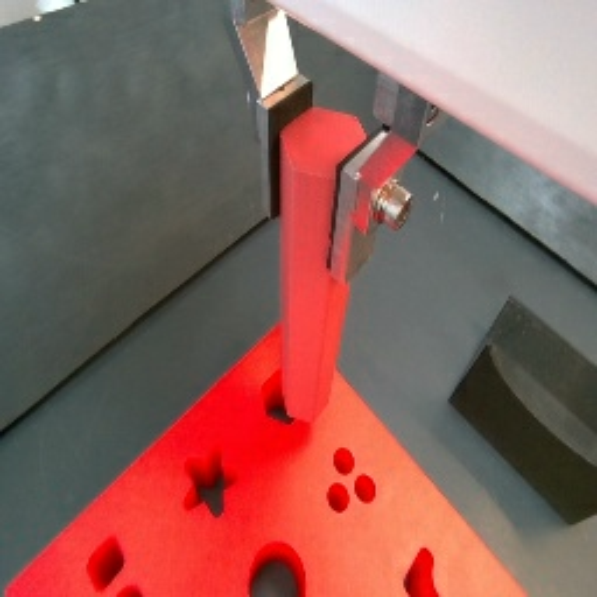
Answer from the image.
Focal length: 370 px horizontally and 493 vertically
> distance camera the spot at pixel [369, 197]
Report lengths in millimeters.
110 mm
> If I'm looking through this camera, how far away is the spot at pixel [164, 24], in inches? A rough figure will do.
14 in
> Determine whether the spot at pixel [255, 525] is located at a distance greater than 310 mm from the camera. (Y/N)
N
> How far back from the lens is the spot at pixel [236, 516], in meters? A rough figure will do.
0.24 m
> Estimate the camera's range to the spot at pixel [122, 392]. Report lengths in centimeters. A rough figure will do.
32 cm
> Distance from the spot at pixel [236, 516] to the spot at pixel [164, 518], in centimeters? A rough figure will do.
5 cm
